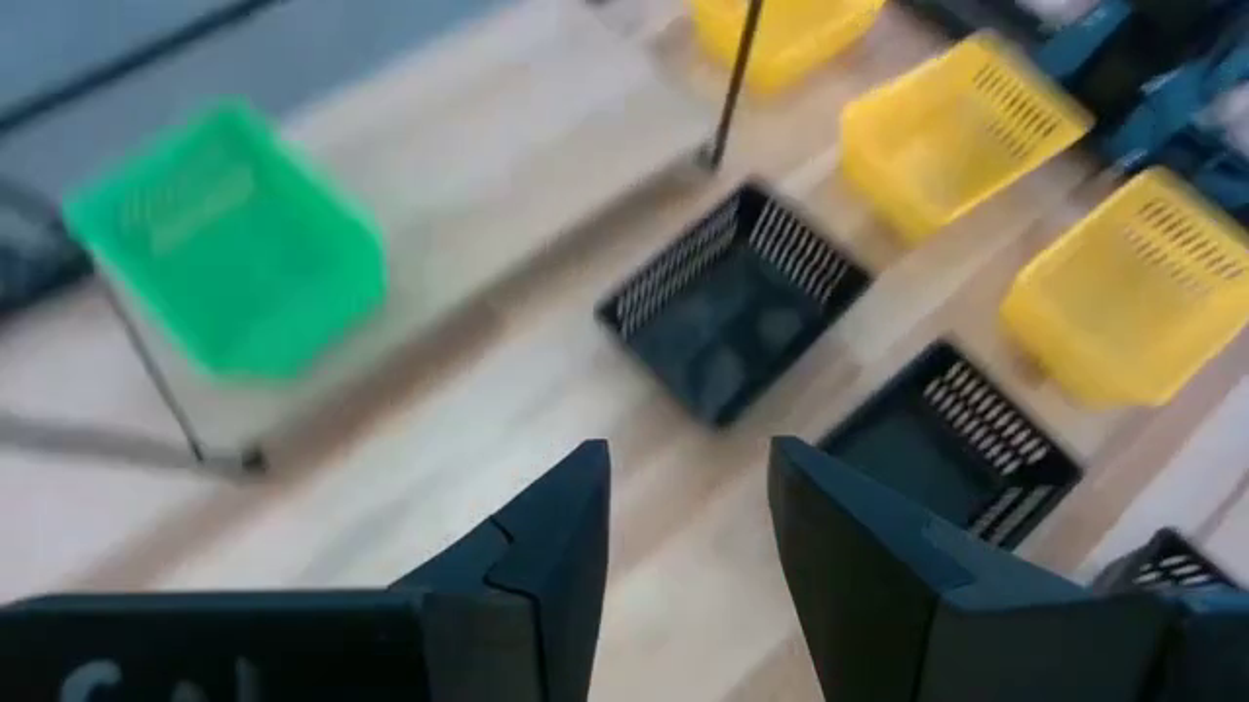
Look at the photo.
From the image, the width of the yellow basket at (947, 133) is estimated at 4.6 inches.
Measured across, the black basket at (744, 291) comes to 5.9 inches.
